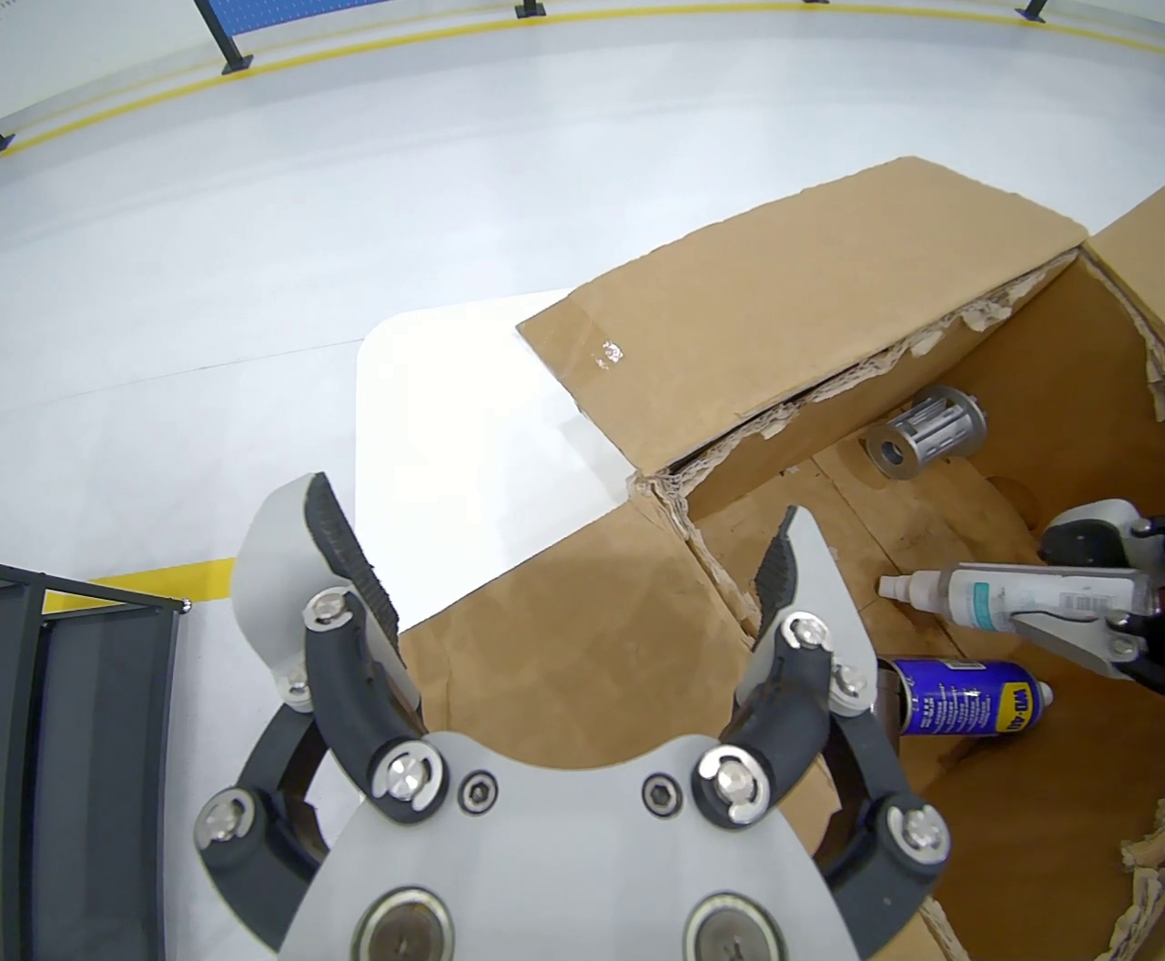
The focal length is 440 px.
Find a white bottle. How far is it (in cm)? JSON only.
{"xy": [972, 595], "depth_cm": 23.0}
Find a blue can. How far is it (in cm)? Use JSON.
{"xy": [972, 699], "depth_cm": 23.0}
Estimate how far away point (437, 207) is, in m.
1.441
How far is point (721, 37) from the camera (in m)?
1.769
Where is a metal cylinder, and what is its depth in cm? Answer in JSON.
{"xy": [944, 421], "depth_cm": 29.1}
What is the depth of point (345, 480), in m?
1.091
